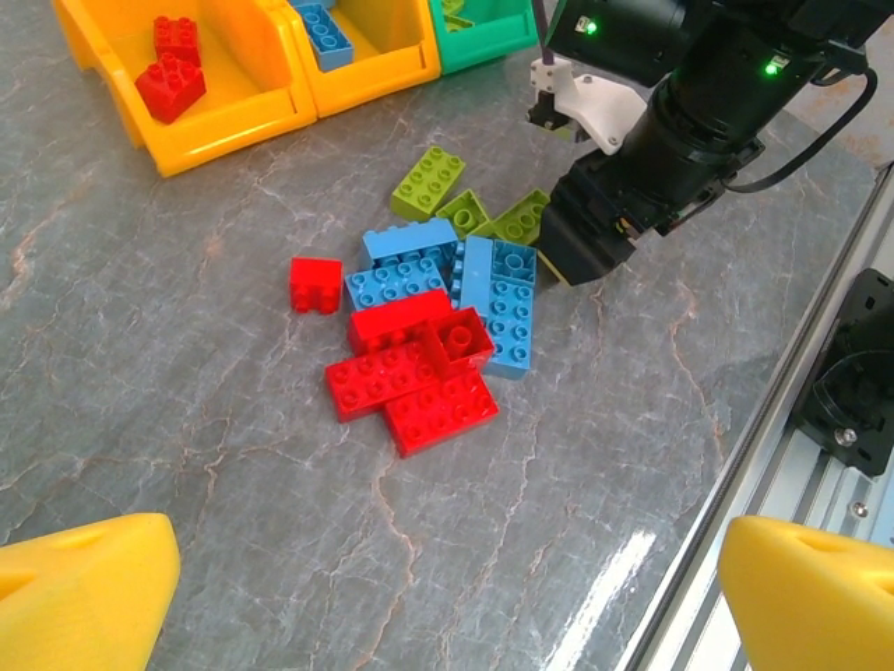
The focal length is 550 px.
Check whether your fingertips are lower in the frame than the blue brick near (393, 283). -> Yes
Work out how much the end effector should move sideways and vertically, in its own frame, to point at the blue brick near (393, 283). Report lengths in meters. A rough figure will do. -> 0.04 meters left, 0.06 meters down
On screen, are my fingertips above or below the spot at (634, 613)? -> Above
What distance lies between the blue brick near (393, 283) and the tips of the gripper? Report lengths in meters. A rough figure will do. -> 0.28 meters
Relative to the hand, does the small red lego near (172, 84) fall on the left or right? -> Left
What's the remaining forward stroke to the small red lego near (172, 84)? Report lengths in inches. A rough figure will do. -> 14 inches
